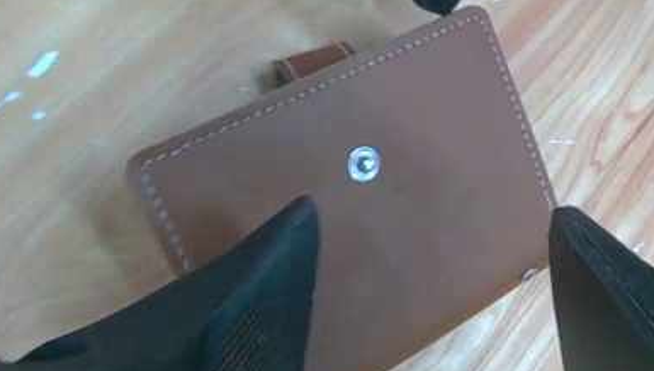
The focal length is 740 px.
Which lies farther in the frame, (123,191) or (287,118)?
(123,191)

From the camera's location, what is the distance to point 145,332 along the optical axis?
0.09 m

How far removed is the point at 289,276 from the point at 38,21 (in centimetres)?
11.4

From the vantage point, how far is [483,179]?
0.663ft

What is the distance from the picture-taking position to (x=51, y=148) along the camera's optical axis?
0.640ft

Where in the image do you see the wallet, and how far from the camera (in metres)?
(422,111), 0.192 metres

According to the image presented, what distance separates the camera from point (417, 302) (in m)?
0.20

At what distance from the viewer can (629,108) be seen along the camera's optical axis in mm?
248

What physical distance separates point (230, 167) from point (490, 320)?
0.319ft

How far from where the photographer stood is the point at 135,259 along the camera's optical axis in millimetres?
197

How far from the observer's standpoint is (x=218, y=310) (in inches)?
3.70

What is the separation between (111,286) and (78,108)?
0.05m

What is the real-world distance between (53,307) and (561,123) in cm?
15.9

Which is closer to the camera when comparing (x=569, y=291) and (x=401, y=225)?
(x=569, y=291)

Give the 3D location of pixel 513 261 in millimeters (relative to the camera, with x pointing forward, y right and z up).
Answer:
(209, 54, -22)

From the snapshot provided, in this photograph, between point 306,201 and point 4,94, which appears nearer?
point 306,201

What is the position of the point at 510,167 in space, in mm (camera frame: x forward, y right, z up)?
(205, 53, 5)

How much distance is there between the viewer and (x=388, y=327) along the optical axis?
0.645 ft
